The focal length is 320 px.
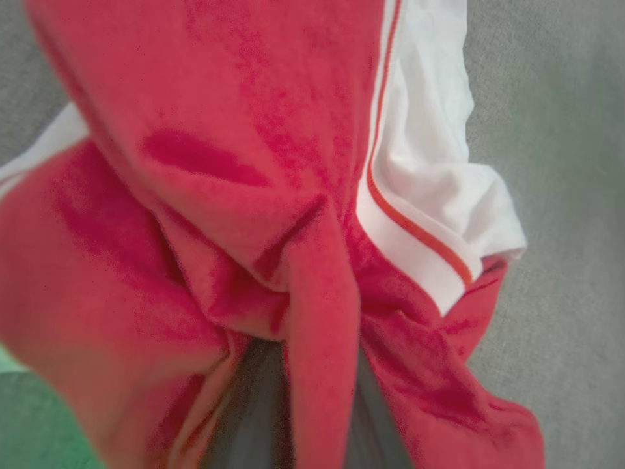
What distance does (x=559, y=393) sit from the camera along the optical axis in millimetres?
144

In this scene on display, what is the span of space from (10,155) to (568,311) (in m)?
0.23

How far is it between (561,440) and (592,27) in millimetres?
242

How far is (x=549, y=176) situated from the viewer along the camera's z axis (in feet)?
0.51

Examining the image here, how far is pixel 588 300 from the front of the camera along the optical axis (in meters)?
0.16

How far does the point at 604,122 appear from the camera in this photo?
17.9 centimetres

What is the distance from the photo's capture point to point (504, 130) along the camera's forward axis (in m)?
0.15

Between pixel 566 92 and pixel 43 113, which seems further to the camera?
pixel 566 92

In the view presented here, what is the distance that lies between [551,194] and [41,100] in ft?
0.71

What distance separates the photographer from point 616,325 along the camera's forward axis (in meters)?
0.17

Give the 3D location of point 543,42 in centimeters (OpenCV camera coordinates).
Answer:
(13.1, -10.9, 17.2)

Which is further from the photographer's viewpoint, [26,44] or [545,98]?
[545,98]

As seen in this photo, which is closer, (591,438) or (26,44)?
(26,44)

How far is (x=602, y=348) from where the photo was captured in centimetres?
15.9

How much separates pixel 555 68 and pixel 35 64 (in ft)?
0.80

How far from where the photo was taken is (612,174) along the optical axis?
17.6 cm

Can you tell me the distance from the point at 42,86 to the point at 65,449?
0.372ft

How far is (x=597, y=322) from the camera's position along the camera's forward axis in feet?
0.52

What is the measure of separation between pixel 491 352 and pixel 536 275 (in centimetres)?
4.4

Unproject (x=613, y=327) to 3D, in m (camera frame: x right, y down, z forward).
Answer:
(0.158, 0.049, 0.164)

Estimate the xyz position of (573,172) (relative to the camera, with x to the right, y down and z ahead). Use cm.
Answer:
(13.6, -3.2, 16.3)
